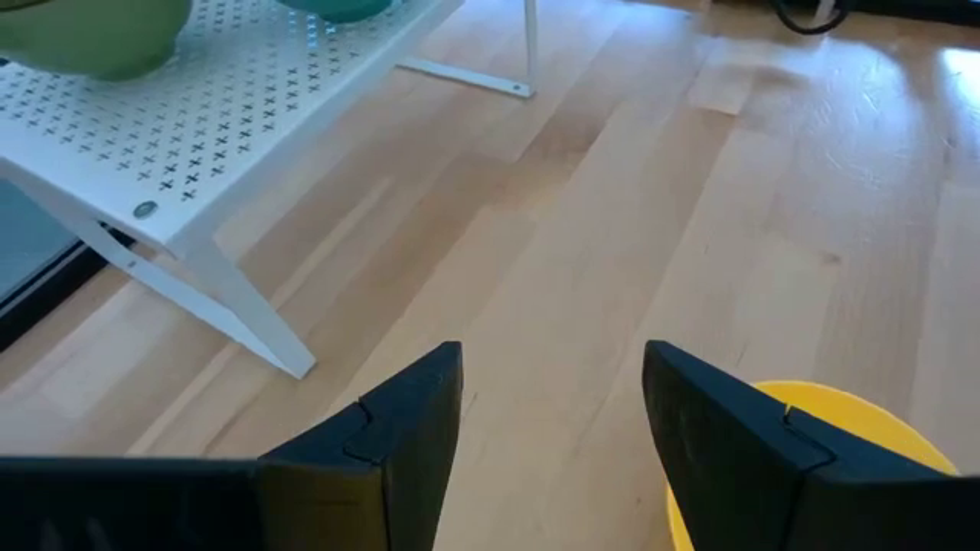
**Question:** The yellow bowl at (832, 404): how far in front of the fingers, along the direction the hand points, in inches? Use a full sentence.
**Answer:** Ignoring sideways offset, the yellow bowl is ahead of the fingertips along the gripper's pointing direction by 3.7 inches.

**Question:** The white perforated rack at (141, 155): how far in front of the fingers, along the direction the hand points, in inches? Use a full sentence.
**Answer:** Ignoring sideways offset, the white perforated rack is ahead of the fingertips along the gripper's pointing direction by 5.3 inches.

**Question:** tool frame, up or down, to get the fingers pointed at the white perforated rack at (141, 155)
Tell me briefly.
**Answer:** Move the gripper up.

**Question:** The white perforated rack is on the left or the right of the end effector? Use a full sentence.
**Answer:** To bring the tool in line with the white perforated rack, nudge it left.

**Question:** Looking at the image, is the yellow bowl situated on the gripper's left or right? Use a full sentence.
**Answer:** With respect to the fingers, the yellow bowl is located on the right.

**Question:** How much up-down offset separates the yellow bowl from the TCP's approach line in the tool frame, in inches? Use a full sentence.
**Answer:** Seen from the wrist camera, the yellow bowl sits off the gripper axis vertically, at 2.9 inches down.

